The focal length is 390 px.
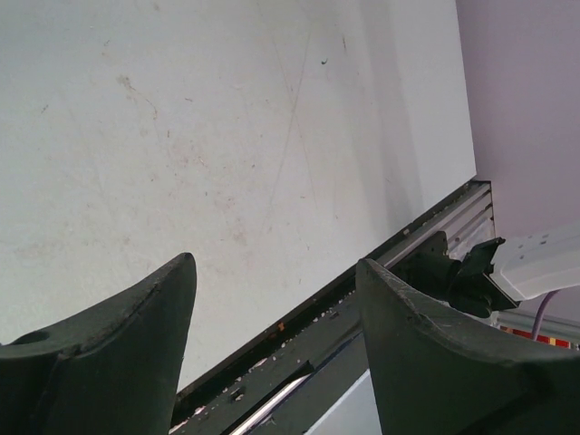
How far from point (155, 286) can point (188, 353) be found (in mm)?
274

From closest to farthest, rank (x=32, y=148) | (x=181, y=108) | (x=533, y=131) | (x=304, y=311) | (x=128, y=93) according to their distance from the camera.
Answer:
(x=32, y=148)
(x=128, y=93)
(x=181, y=108)
(x=304, y=311)
(x=533, y=131)

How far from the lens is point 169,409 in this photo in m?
0.115

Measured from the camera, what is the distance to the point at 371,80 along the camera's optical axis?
0.516m

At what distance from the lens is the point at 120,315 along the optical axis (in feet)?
0.284

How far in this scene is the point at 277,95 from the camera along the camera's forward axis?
0.411 metres

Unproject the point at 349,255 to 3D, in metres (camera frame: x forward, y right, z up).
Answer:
(0.505, 0.076, -0.049)

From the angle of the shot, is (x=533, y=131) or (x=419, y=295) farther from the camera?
(x=533, y=131)

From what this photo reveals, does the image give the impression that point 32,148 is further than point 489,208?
No

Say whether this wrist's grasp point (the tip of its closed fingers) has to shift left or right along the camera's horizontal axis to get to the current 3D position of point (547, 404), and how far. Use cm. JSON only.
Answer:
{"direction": "right", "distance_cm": 3.8}

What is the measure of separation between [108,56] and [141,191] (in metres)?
0.107

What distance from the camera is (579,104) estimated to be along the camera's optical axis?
0.641 m

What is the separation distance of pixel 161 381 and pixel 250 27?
1.186ft

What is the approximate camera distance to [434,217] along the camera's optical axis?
2.145 ft

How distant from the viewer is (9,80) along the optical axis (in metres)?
0.253

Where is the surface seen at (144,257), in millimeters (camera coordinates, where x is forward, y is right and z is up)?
(322, -122, -34)

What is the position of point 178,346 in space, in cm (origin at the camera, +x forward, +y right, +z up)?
(12.5, -3.6, -4.2)

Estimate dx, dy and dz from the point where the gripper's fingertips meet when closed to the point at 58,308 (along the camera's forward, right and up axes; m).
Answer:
(0.130, -0.164, -0.049)

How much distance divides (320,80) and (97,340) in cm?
42.9

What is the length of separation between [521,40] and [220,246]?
0.630m

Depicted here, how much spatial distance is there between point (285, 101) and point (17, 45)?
0.243m

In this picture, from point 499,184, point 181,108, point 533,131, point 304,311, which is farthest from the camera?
point 499,184

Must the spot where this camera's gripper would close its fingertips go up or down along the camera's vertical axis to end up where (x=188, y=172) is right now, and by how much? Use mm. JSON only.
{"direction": "up", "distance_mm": 58}

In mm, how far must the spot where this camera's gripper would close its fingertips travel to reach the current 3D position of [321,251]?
322

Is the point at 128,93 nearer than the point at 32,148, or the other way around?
the point at 32,148

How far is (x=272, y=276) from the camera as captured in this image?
16.44 inches

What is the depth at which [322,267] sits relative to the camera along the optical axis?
47.0 centimetres
